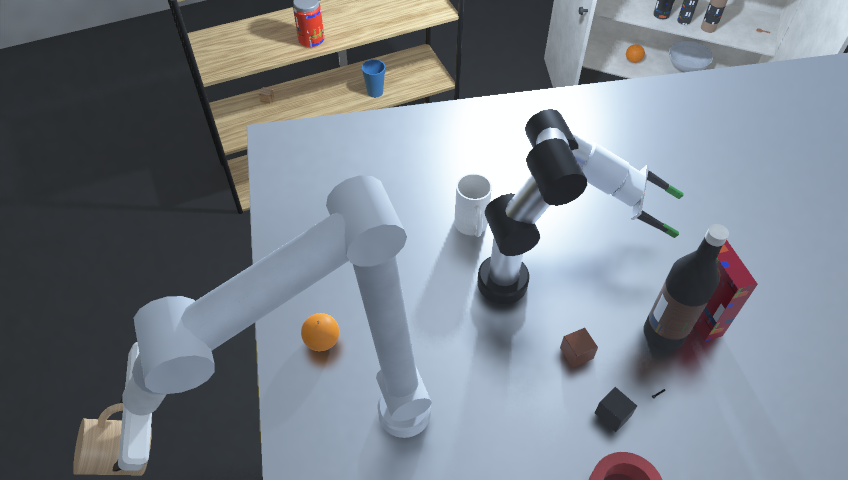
Tell me the distance from the camera to the cube located at (578,347). Report lengths in meters. 1.24 m
Tell me the distance from the viewpoint to the mug located at (469,208). Report lengths in meters. 1.38 m
From the camera, how far is the block located at (615,409) in meters? 1.17 m
In this picture, how far from the camera is the spot at (527,193) in meters? 1.16 m
